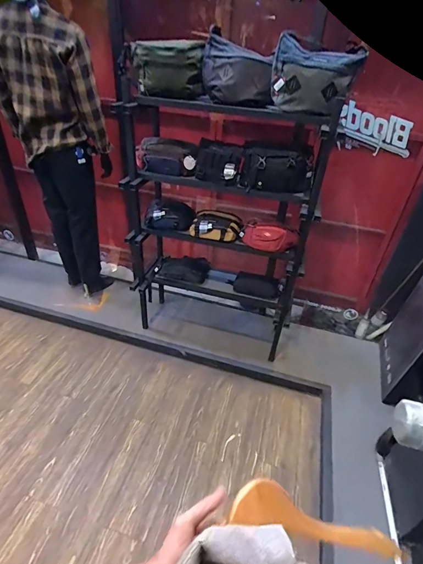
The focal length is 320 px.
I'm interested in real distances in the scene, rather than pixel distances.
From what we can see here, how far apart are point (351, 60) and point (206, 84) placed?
507 millimetres

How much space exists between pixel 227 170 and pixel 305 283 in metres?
1.362

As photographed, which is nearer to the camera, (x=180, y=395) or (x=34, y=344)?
(x=180, y=395)

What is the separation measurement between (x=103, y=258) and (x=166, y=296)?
69.8 cm

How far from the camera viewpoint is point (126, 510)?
4.338ft

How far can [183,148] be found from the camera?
54.91 inches

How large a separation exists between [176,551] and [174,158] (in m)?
1.346

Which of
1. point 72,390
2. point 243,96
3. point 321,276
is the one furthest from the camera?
point 321,276

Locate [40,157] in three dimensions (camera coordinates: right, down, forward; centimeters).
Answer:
(-86.8, -63.3, 163.8)

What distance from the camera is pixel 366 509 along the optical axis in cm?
131.6

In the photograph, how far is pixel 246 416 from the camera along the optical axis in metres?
1.696

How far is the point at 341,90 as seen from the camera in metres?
1.126

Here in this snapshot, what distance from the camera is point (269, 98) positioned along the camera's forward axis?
49.96 inches

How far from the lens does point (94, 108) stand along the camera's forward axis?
1.539 m

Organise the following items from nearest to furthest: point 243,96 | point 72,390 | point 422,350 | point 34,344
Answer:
point 243,96, point 422,350, point 72,390, point 34,344

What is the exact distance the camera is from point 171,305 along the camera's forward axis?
2194 millimetres

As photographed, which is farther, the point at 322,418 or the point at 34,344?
the point at 34,344

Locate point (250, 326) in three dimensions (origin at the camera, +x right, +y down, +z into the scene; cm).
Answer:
(26.2, 30.2, 217.4)

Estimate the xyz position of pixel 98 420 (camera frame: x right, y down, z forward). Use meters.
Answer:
(-0.573, 0.704, 1.632)

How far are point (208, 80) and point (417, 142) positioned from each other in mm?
1142

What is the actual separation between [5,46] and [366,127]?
1642 mm

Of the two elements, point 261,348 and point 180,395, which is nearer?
point 180,395

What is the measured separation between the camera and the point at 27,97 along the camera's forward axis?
1512mm
